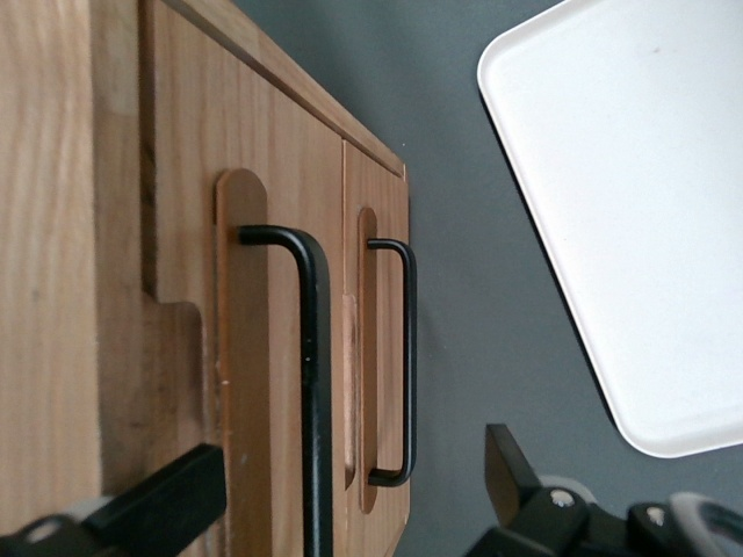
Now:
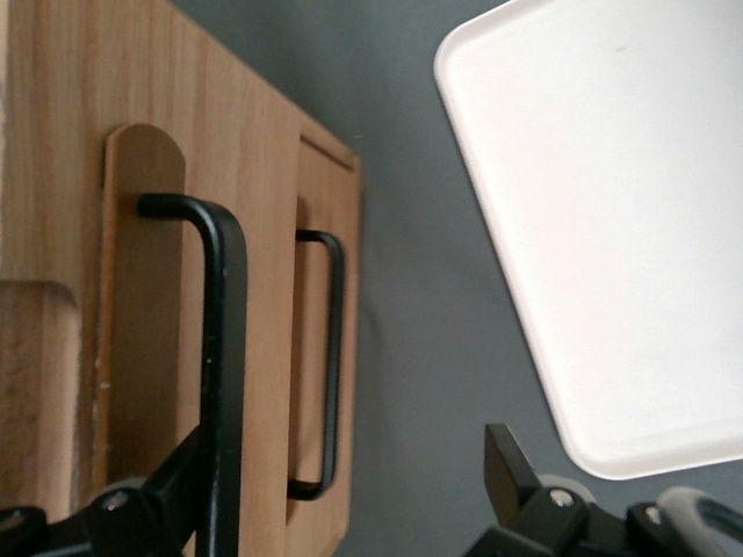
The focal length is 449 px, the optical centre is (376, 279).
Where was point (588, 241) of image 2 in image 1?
[630, 234]
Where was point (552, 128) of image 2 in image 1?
[591, 129]
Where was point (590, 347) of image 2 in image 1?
[637, 334]
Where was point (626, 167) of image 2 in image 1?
[665, 163]
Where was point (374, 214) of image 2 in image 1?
[422, 217]
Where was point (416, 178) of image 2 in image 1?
[461, 181]
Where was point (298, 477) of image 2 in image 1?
[378, 466]
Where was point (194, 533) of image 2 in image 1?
on the gripper
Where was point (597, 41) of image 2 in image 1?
[632, 44]
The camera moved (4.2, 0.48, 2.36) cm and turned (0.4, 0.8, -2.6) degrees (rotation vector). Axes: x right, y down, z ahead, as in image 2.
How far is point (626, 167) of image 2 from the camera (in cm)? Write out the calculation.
Same point in image 1: (665, 163)
Lens distortion: small
With the camera's turn undone = (665, 163) rotated by (-0.4, -0.8, 2.6) degrees = (661, 180)
Disparity in x = 661 - 626 = 35 px
Pixels from centre = 661 - 376 = 285 px
Depth = (focal length * move right - pixels from centre * move ahead) / disparity = (449 * 4.2 - 285 * 2.36) / 35 = (1885.8 - 672.6) / 35 = 1213.2 / 35 = 34.7 cm
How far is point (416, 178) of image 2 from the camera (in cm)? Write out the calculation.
Same point in image 1: (461, 181)
Lens distortion: small
With the camera's turn undone = (461, 181) rotated by (-0.4, -0.8, 2.6) degrees = (459, 188)
Disparity in x = 459 - 416 = 43 px
Pixels from centre = 459 - 376 = 83 px
Depth = (focal length * move right - pixels from centre * move ahead) / disparity = (449 * 4.2 - 83 * 2.36) / 43 = (1885.8 - 195.88) / 43 = 1689.92 / 43 = 39.3 cm
